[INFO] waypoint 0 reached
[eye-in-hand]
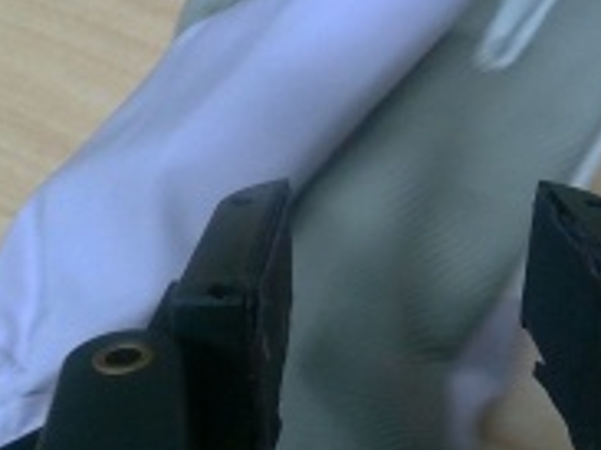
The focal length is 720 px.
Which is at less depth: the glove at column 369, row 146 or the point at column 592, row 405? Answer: The point at column 592, row 405
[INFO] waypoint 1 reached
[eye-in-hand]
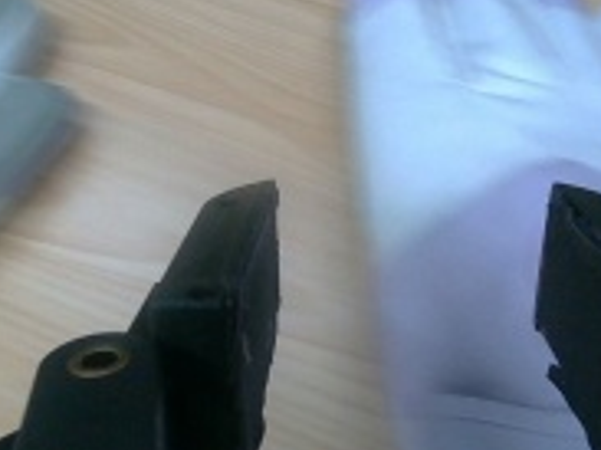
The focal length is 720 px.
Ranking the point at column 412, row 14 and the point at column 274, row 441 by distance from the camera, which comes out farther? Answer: The point at column 412, row 14
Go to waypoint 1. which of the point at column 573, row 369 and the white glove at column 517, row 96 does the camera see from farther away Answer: The white glove at column 517, row 96
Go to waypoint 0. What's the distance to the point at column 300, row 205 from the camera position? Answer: 11.6 centimeters
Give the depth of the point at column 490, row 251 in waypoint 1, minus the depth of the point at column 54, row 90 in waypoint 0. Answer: -3.4 centimeters
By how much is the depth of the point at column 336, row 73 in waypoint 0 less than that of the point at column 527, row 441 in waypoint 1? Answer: 3.6 centimeters
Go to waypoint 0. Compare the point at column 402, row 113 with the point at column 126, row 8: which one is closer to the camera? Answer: The point at column 402, row 113
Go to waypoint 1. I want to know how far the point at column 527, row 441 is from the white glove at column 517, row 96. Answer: 9.6 centimeters
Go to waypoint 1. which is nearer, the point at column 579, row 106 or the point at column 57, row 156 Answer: The point at column 579, row 106
